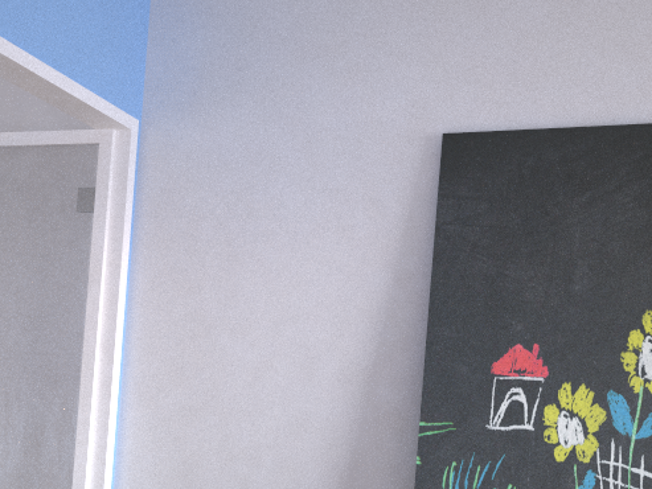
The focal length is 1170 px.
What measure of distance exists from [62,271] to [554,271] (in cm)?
197

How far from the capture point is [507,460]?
3976 mm

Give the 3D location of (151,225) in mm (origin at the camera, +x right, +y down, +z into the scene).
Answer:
(-714, -78, 4786)

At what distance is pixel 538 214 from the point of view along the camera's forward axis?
165 inches

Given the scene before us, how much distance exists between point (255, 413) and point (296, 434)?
19 centimetres

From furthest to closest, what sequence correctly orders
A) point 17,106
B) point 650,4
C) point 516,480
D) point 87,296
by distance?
point 17,106
point 87,296
point 650,4
point 516,480

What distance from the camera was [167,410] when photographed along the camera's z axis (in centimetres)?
460

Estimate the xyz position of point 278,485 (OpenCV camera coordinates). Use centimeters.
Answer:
(-18, 92, 439)

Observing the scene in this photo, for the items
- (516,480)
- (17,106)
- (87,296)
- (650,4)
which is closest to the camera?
(516,480)

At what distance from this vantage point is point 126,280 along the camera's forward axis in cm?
473

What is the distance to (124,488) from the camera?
4.60m

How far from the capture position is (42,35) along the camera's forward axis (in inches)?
166

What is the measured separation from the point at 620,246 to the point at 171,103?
1.91 m

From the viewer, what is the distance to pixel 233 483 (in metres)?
4.45

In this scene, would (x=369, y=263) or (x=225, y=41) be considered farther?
(x=225, y=41)

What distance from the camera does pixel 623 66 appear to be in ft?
14.0

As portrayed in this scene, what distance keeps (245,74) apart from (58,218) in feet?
3.15

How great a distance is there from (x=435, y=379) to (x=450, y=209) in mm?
630

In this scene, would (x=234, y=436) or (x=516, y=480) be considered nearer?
(x=516, y=480)

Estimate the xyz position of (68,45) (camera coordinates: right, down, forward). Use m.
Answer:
(-0.96, -0.73, 4.38)

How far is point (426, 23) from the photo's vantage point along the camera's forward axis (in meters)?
4.55

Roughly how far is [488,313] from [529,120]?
731mm

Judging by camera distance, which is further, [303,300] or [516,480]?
[303,300]
